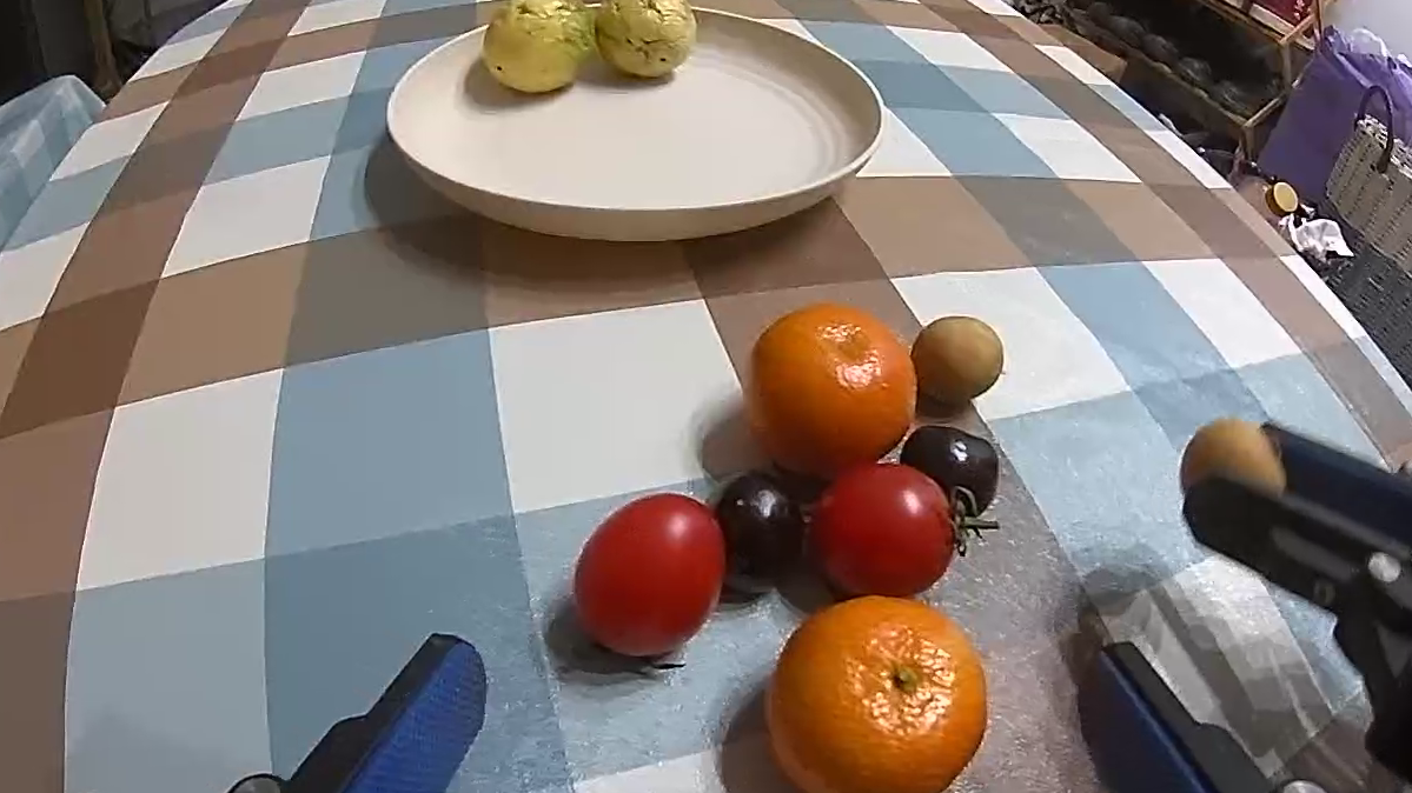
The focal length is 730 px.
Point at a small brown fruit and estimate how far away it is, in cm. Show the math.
Position in the image: (960, 352)
Endpoints: (949, 316), (968, 401)
Apparent span = sqrt((968 - 949)**2 + (401 - 316)**2) = 87 px
Actual span ~ 2.4 cm
Distance = focal length * actual span / apparent span = 730 * 2.4 / 87 = 20.1 cm
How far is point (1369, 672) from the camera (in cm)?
9.3
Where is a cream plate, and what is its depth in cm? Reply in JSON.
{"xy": [763, 124], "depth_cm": 29.5}
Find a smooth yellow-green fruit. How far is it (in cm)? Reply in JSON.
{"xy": [541, 39], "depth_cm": 25.8}
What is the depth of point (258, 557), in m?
0.141
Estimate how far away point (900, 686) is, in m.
0.118
